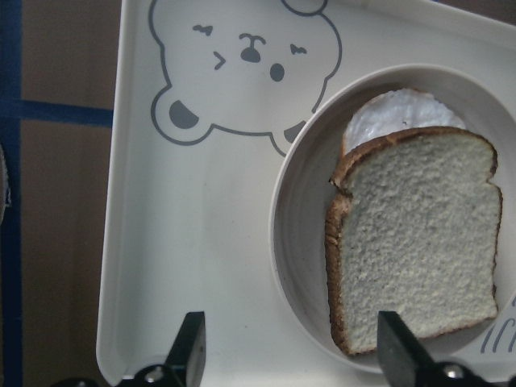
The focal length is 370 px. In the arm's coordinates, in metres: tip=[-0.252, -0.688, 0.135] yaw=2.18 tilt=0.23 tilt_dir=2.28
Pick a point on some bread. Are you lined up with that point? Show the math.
Bread: pixel (414, 213)
Going straight down, the gripper lands at: (257, 281)
Gap right in the picture ≈ 0.088 m
Gap up in the picture ≈ 0.041 m
Picture right, in the arm's axes = (cos(yaw), sin(yaw)) = (cos(2.18), sin(2.18)) = (-0.572, 0.820)
Picture up, in the arm's axes = (-sin(yaw), cos(yaw)) = (-0.820, -0.572)
Move = gap right × picture right + gap up × picture up = 0.088 × (-0.572, 0.820) + 0.041 × (-0.820, -0.572) = (-0.084, 0.049) m
New position = tip + move = (-0.252, -0.688) + (-0.084, 0.049) = (-0.336, -0.639) m
Distance to move = √((-0.084)² + 0.049²) = 0.097 m
Lined up (within 0.02 m)? 0.097 ≥ 0.02, so no
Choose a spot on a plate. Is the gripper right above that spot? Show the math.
Plate: pixel (303, 193)
Going straight down, the gripper lands at: (257, 281)
Gap right in the picture ≈ 0.029 m
Gap up in the picture ≈ 0.053 m
Picture right, in the arm's axes = (cos(yaw), sin(yaw)) = (cos(2.18), sin(2.18)) = (-0.572, 0.820)
Picture up, in the arm's axes = (-sin(yaw), cos(yaw)) = (-0.820, -0.572)
Move = gap right × picture right + gap up × picture up = 0.029 × (-0.572, 0.820) + 0.053 × (-0.820, -0.572) = (-0.060, -0.007) m
New position = tip + move = (-0.252, -0.688) + (-0.060, -0.007) = (-0.312, -0.695) m
Distance to move = √((-0.060)² + (-0.007)²) = 0.060 m
Lined up (within 0.02 m)? 0.060 ≥ 0.02, so no
